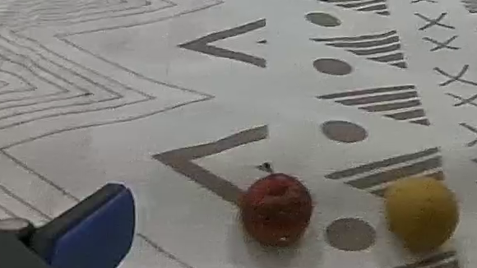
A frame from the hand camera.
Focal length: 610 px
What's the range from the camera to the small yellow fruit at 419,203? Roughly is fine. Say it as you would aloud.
two hundred ten millimetres
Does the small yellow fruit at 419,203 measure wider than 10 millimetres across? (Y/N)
Y
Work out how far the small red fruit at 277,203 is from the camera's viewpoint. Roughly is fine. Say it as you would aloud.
two hundred three millimetres
